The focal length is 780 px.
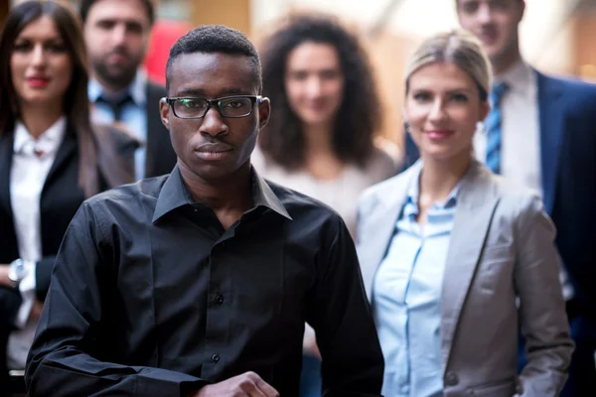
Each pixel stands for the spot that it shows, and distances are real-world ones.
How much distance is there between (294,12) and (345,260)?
5.95ft

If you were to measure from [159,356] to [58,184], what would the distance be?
0.95m

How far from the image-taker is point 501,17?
2697 millimetres

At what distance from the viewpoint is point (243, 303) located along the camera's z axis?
5.13ft

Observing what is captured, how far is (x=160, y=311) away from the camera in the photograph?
1552 millimetres

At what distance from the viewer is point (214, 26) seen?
5.26 feet

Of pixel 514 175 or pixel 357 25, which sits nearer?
pixel 514 175

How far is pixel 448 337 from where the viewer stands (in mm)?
2029

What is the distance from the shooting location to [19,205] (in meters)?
2.29

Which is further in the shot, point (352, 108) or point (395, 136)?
point (395, 136)

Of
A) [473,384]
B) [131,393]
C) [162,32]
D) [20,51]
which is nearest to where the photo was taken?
[131,393]

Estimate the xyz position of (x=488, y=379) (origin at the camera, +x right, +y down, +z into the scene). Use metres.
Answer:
(0.49, 0.47, 2.04)

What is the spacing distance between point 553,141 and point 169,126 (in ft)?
5.14

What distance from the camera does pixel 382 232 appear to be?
7.36 ft

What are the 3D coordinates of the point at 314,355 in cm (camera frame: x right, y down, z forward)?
(4, 40, 201)

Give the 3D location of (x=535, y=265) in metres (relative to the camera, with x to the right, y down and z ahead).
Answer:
(0.63, 0.18, 2.07)

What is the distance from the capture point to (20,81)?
7.84 ft

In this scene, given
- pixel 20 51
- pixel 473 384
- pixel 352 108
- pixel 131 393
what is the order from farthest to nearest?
pixel 352 108
pixel 20 51
pixel 473 384
pixel 131 393

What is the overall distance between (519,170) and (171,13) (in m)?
4.19

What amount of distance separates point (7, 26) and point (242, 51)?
114cm

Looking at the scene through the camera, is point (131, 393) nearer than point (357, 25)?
Yes

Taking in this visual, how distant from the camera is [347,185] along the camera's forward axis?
2896mm

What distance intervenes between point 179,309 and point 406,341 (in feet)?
2.53
